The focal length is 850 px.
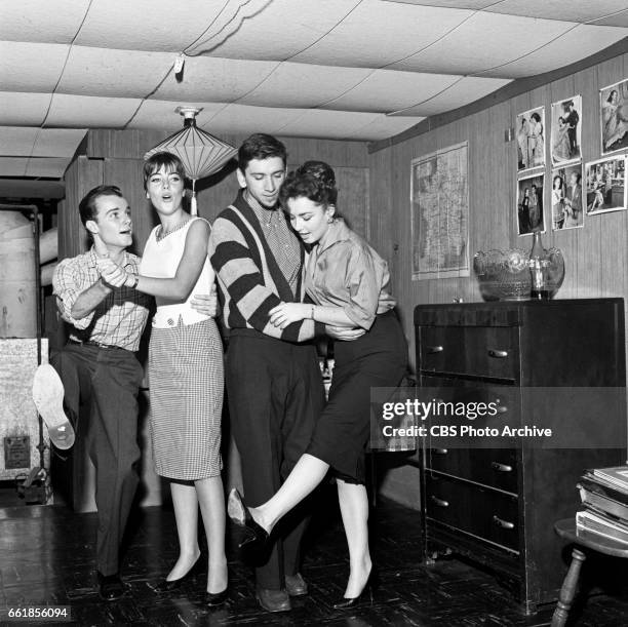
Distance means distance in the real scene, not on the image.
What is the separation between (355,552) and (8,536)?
7.40ft

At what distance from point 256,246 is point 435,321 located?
3.26ft

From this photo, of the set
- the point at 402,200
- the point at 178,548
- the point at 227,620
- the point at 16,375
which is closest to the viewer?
the point at 227,620

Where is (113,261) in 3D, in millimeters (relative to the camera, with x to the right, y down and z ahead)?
(-818, -213, 3475)

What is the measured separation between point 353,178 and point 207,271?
93.2 inches

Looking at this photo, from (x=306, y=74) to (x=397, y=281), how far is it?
6.01 feet

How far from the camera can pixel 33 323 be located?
25.8 ft

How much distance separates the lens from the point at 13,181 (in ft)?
23.2

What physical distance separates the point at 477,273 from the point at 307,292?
914 millimetres

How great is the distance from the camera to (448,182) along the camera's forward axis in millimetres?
4746

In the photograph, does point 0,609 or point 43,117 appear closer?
point 0,609

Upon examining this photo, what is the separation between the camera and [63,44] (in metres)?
3.37

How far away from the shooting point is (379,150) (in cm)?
555

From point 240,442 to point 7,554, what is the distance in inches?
66.0

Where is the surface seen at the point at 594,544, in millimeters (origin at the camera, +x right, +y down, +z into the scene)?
(904, 744, 2746)

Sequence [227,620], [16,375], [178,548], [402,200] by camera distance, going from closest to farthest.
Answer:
[227,620] → [178,548] → [402,200] → [16,375]

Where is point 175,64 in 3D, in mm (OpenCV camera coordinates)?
(-584, -1055, 3605)

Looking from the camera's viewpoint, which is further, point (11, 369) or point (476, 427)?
point (11, 369)

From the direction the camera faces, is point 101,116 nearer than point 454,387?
No

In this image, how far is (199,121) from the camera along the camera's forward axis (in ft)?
15.8

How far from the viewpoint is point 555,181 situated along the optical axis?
3867 mm

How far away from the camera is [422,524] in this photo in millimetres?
4016

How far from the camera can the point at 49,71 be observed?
12.2ft
